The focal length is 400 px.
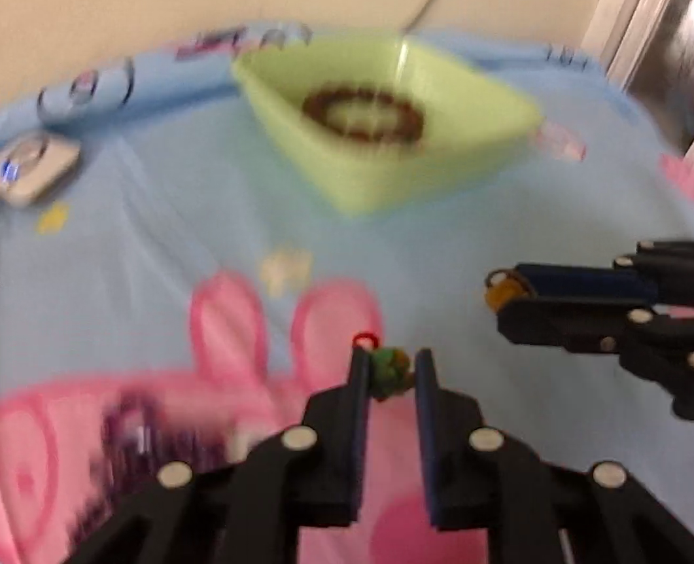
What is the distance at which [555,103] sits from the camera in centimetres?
39.3

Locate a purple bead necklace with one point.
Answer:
[148, 443]

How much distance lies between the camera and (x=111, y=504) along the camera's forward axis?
11.5 centimetres

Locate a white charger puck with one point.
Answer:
(29, 167)

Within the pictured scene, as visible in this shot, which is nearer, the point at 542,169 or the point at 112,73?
the point at 112,73

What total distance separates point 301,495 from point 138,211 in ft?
0.65

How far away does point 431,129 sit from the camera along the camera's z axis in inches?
11.59

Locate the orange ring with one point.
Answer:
(493, 294)

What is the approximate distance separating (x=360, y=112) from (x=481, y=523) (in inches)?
11.72

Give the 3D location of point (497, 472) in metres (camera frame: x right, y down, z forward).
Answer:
(0.028, 0.037, 0.068)

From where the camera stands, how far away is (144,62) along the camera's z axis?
244mm

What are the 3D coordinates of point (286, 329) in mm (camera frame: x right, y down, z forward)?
(-27, 21, 175)

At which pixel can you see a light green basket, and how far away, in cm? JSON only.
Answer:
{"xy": [488, 136], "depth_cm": 20.8}

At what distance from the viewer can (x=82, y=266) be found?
18.1 centimetres

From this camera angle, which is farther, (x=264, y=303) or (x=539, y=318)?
(x=264, y=303)

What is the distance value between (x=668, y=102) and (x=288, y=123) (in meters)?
0.67

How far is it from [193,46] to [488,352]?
0.974ft

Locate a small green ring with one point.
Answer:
[387, 368]

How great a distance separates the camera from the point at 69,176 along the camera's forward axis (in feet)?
0.72

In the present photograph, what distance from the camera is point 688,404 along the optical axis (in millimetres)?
76

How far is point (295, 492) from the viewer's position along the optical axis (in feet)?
0.23

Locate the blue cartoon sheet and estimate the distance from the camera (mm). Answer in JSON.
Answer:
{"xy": [135, 260], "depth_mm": 188}

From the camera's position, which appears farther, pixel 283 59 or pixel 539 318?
pixel 283 59
